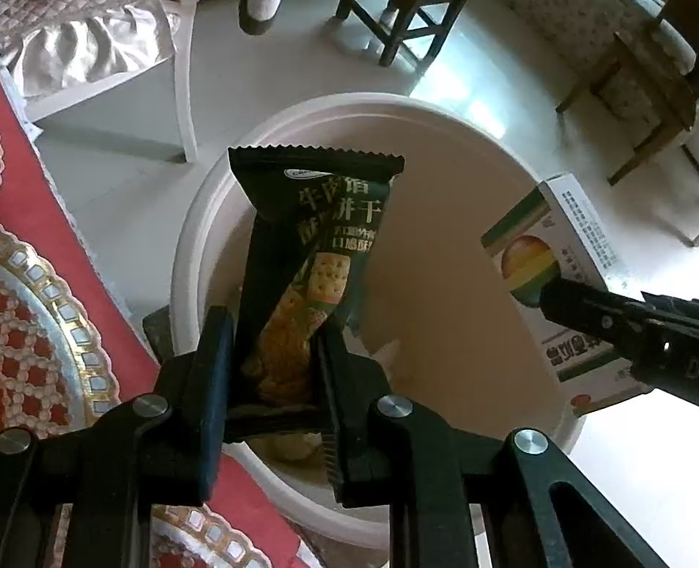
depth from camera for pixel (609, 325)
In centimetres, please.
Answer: From where the picture was taken, pixel (609, 325) is about 15.0 centimeters away.
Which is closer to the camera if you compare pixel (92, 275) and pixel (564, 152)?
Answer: Comparing pixel (92, 275) and pixel (564, 152), the smaller distance from the camera belongs to pixel (92, 275).
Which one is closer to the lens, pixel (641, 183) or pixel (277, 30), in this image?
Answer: Of pixel (641, 183) and pixel (277, 30), nearest the camera position is pixel (277, 30).
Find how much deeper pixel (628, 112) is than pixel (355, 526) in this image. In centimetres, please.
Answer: Pixel (628, 112) sits deeper in the scene than pixel (355, 526), by 145.3 centimeters.
